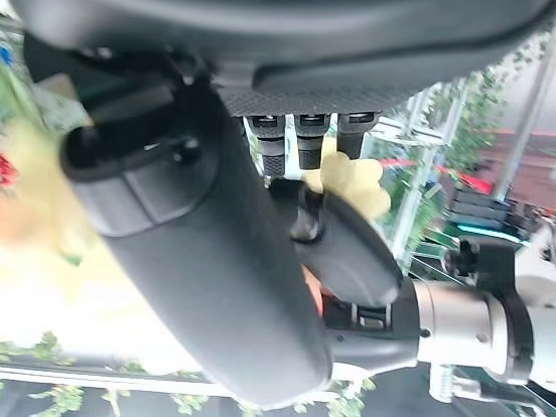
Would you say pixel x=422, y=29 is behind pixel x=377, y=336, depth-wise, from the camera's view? no
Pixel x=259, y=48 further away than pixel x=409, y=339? no
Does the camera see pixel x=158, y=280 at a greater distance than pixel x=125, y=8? yes
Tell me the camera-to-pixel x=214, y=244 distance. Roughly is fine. Depth: 6 centimetres.
